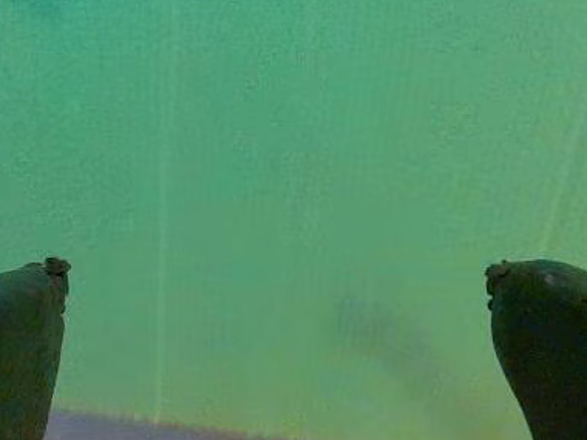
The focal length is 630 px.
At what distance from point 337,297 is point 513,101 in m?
0.082

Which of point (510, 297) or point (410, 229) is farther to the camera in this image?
point (410, 229)

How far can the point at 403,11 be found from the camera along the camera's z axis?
0.584 feet

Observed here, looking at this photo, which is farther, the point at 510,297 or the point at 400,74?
the point at 400,74

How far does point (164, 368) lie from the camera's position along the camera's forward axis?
0.228 meters

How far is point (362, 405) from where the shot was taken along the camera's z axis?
8.96 inches

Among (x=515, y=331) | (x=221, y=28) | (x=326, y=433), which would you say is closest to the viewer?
(x=515, y=331)

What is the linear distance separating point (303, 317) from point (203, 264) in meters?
0.039

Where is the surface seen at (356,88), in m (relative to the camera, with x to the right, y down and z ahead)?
(0.018, -0.039, 0.186)

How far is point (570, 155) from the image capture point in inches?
7.51

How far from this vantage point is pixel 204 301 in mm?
215

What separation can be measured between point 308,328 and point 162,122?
8.6cm

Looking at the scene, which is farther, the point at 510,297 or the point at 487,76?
the point at 487,76

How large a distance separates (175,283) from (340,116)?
0.080 m

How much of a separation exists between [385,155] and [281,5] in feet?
0.178

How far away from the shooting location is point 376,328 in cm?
21.5

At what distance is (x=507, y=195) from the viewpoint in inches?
7.72

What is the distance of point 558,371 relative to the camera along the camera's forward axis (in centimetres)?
8.6

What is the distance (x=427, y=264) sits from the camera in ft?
0.674

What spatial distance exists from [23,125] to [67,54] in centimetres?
2.8

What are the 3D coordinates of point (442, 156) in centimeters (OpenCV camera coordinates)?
(4.5, -1.9, 19.2)

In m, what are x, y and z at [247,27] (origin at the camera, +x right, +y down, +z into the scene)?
(-0.013, -0.056, 0.181)

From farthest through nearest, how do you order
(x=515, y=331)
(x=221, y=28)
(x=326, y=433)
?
(x=326, y=433) > (x=221, y=28) > (x=515, y=331)
